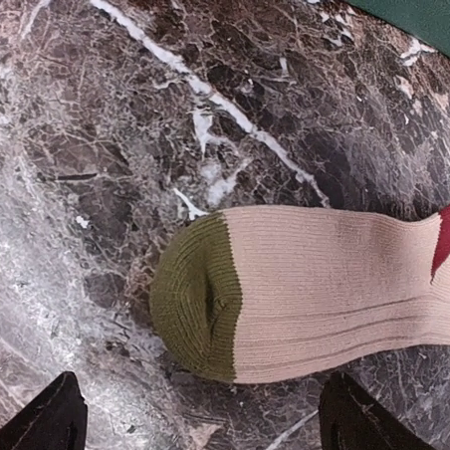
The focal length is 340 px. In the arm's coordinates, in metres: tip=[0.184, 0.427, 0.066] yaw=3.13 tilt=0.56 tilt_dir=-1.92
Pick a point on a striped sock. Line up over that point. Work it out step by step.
Striped sock: pixel (268, 293)
Going straight down, the gripper lands at: (178, 363)
Error right in the image: about 0.040 m
Error up in the image: about 0.031 m
Image right, in the arm's axes = (cos(yaw), sin(yaw)) = (cos(3.13), sin(3.13)) = (-1.000, 0.012)
Image up, in the arm's axes = (-sin(yaw), cos(yaw)) = (-0.012, -1.000)
Move = error right * image right + error up * image up = 0.040 * (-1.000, 0.012) + 0.031 * (-0.012, -1.000) = (-0.040, -0.031) m
Goal = tip + move = (0.184, 0.427) + (-0.040, -0.031) = (0.144, 0.396) m
Distance to move = sqrt((-0.040)^2 + (-0.031)^2) = 0.051 m
Already lined up (within 0.02 m)? 0.051 >= 0.02, so no
